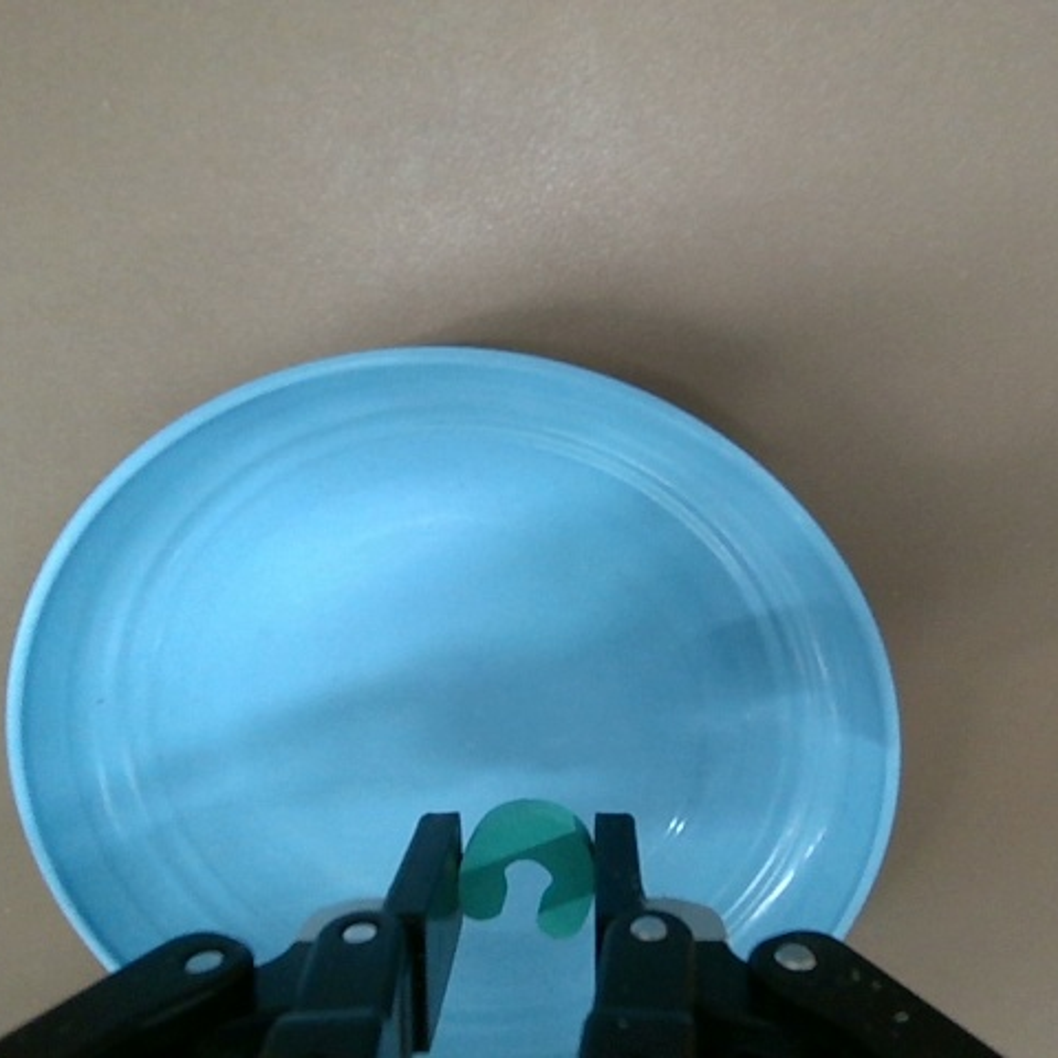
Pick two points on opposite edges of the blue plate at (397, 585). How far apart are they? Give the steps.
Physical span ~ 18.3 cm
Edges: (14, 664), (879, 640)
Apparent span = sqrt((879 - 14)**2 + (664 - 640)**2) = 865 px
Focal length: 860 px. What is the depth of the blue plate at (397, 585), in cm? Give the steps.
Distance from the camera = focal length * physical span / apparent span = 860 * 18.3 / 865 = 18.2 cm
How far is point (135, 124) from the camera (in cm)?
17.2
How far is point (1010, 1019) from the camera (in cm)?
24.4
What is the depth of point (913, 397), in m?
0.191
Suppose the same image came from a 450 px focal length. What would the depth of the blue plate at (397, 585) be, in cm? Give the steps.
Distance from the camera = focal length * physical span / apparent span = 450 * 18.3 / 865 = 9.5 cm
